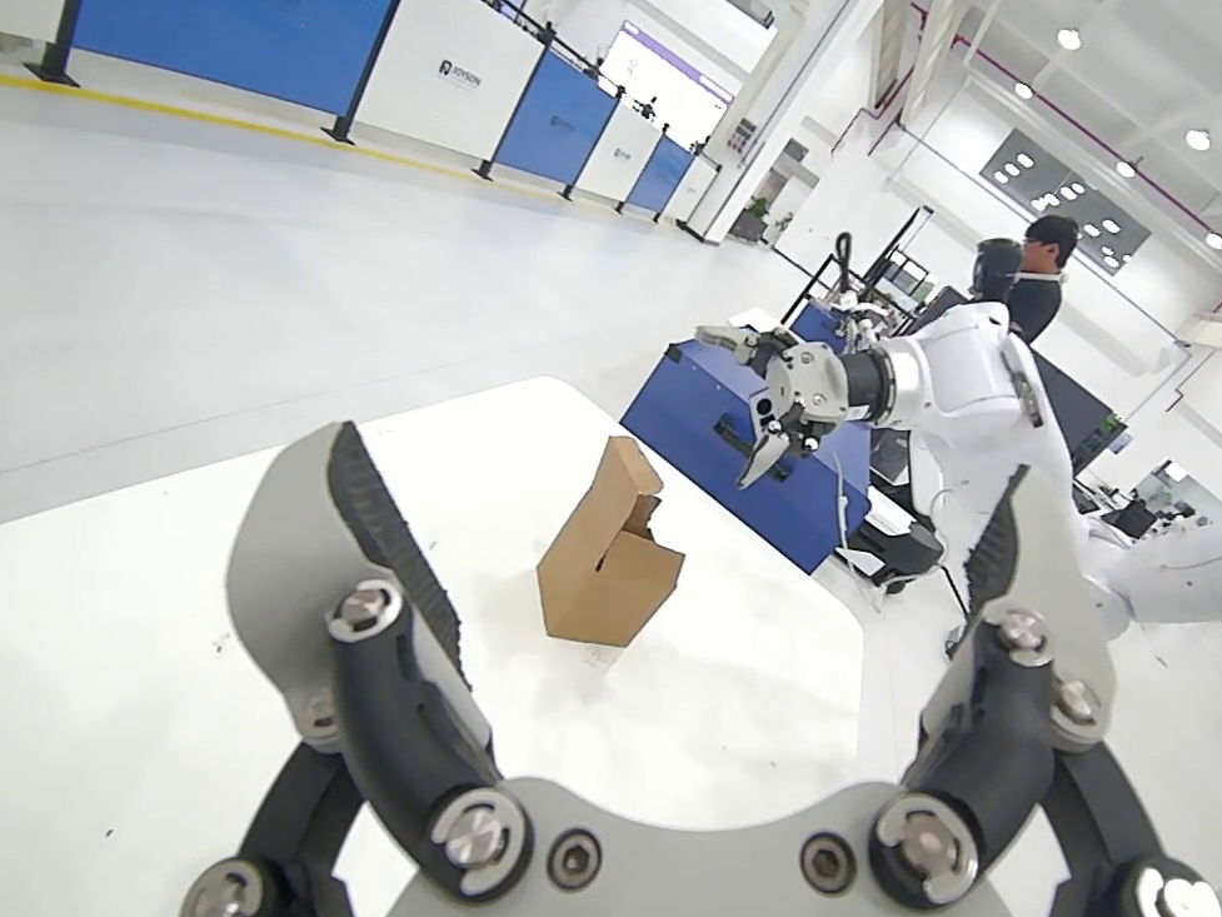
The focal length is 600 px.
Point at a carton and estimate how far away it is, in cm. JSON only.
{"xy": [607, 558], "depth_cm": 46.8}
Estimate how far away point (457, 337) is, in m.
2.338
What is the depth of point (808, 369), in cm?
49.4
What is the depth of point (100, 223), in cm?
160.1
